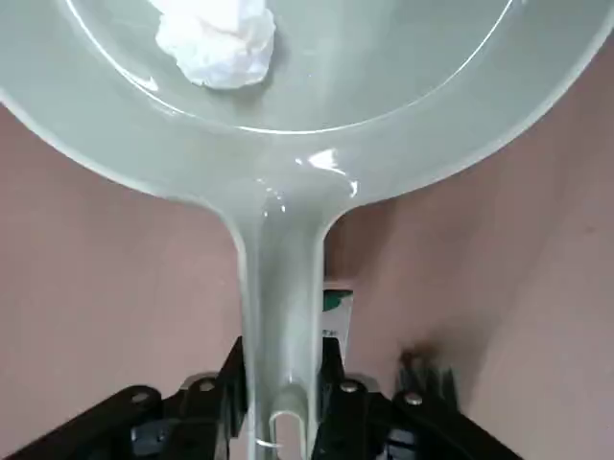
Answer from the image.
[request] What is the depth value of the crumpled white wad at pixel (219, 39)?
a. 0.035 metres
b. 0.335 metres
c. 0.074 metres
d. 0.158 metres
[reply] d
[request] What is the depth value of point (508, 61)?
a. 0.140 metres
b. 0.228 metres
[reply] a
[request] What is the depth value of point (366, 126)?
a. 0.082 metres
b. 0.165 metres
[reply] b
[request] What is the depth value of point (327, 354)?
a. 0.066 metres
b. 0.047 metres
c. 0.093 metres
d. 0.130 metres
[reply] d
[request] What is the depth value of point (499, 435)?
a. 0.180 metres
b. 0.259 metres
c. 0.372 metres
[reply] b
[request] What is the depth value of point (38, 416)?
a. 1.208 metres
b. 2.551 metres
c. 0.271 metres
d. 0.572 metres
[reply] c
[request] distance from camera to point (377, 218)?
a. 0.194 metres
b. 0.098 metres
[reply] a
